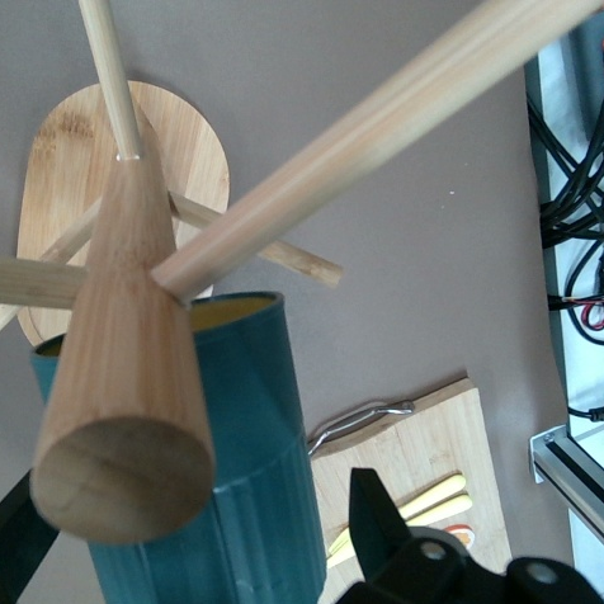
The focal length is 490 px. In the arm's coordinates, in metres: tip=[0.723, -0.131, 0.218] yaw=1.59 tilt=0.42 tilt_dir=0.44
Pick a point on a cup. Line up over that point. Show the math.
Cup: pixel (231, 419)
Going straight down, the gripper lands at: (163, 260)
Error right in the image: about 0.006 m
Error up in the image: about 0.055 m, ignoring height (the point only appears below the landing spot because of the viewpoint)
Image right, in the arm's axes = (cos(yaw), sin(yaw)) = (cos(1.59), sin(1.59)) = (-0.019, 1.000)
Image up, in the arm's axes = (-sin(yaw), cos(yaw)) = (-1.000, -0.019)
Move = error right * image right + error up * image up = 0.006 * (-0.019, 1.000) + 0.055 * (-1.000, -0.019) = (-0.055, 0.005) m
Target = tip + move = (0.723, -0.131) + (-0.055, 0.005) = (0.668, -0.126) m
Length of the move = sqrt((-0.055)^2 + 0.005^2) = 0.055 m
Already lined up (within 0.02 m)? 0.055 >= 0.02, so no
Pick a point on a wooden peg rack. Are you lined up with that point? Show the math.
Wooden peg rack: pixel (123, 419)
Going straight down, the gripper lands at: (163, 260)
Error right in the image: about -0.014 m
Error up in the image: about 0.090 m, ignoring height (the point only appears below the landing spot because of the viewpoint)
Image right, in the arm's axes = (cos(yaw), sin(yaw)) = (cos(1.59), sin(1.59)) = (-0.019, 1.000)
Image up, in the arm's axes = (-sin(yaw), cos(yaw)) = (-1.000, -0.019)
Move = error right * image right + error up * image up = -0.014 * (-0.019, 1.000) + 0.090 * (-1.000, -0.019) = (-0.090, -0.016) m
Target = tip + move = (0.723, -0.131) + (-0.090, -0.016) = (0.633, -0.147) m
Length of the move = sqrt((-0.090)^2 + (-0.016)^2) = 0.091 m
Lined up (within 0.02 m)? 0.091 >= 0.02, so no
